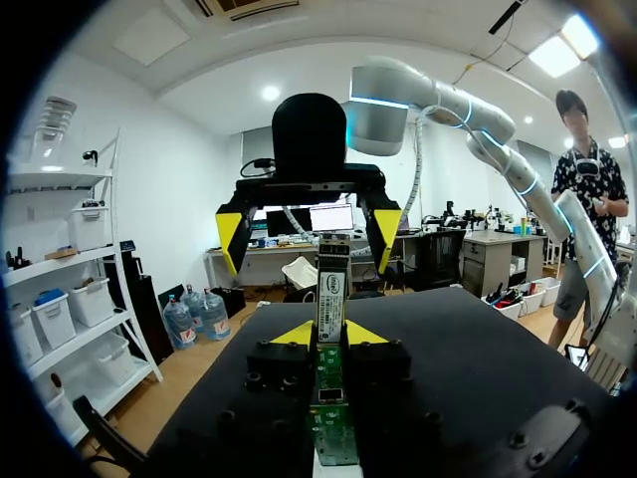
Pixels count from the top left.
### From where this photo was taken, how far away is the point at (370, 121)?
Depth: 10.7 in.

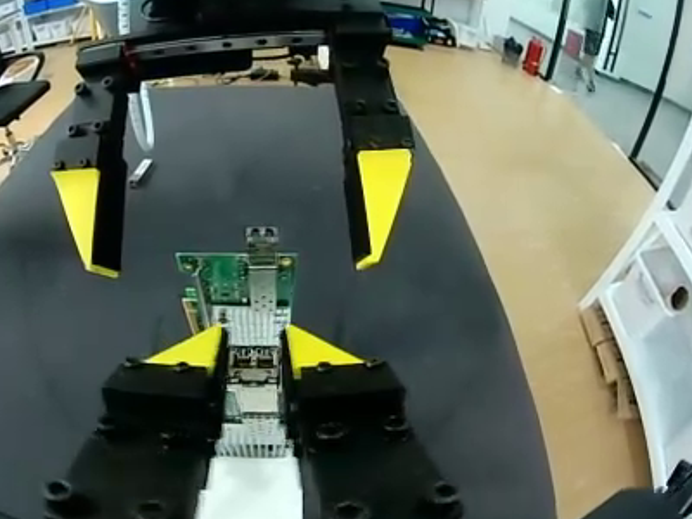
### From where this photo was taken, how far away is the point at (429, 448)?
Depth: 10.6 in.

